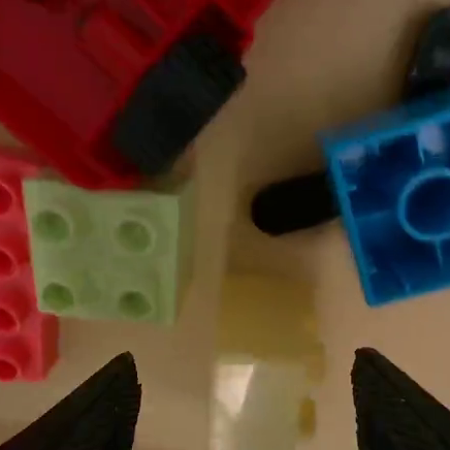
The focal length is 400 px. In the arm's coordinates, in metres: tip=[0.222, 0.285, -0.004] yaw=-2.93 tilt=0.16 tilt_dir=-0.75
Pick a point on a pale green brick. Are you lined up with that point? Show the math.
Pale green brick: pixel (103, 249)
Going straight down, the gripper lands at: (247, 373)
Gap right in the image ≈ -0.031 m
Gap up in the image ≈ 0.030 m
Image right, in the arm's axes = (cos(yaw), sin(yaw)) = (cos(-2.93), sin(-2.93)) = (-0.978, -0.210)
Image up, in the arm's axes = (-sin(yaw), cos(yaw)) = (0.210, -0.978)
Move = gap right × image right + gap up × image up = -0.031 × (-0.978, -0.210) + 0.030 × (0.210, -0.978) = (0.037, -0.023) m
Target = tip + move = (0.222, 0.285) + (0.037, -0.023) = (0.259, 0.262) m
Length of the move = √(0.037² + (-0.023)²) = 0.044 m
Lined up (within 0.02 m)? 0.044 ≥ 0.02, so no
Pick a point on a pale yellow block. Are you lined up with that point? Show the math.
Pale yellow block: pixel (268, 322)
Going straight down, the gripper lands at: (247, 373)
Gap right in the image ≈ 0.005 m
Gap up in the image ≈ 0.013 m
Image right, in the arm's axes = (cos(yaw), sin(yaw)) = (cos(-2.93), sin(-2.93)) = (-0.978, -0.210)
Image up, in the arm's axes = (-sin(yaw), cos(yaw)) = (0.210, -0.978)
Move = gap right × image right + gap up × image up = 0.005 × (-0.978, -0.210) + 0.013 × (0.210, -0.978) = (-0.002, -0.014) m
Target = tip + move = (0.222, 0.285) + (-0.002, -0.014) = (0.220, 0.271) m
Length of the move = √((-0.002)² + (-0.014)²) = 0.014 m
Lined up (within 0.02 m)? 0.014 < 0.02, so yes
